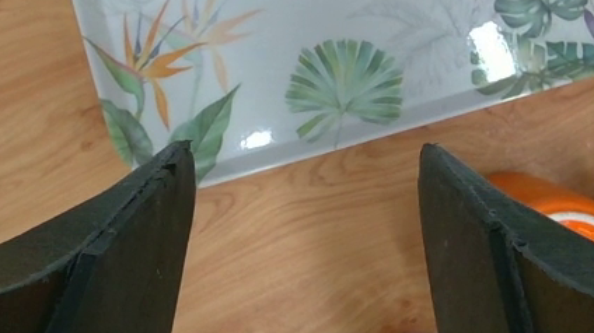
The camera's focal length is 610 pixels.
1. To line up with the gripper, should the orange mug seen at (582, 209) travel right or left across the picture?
left
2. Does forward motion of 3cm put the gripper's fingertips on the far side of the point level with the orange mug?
No.
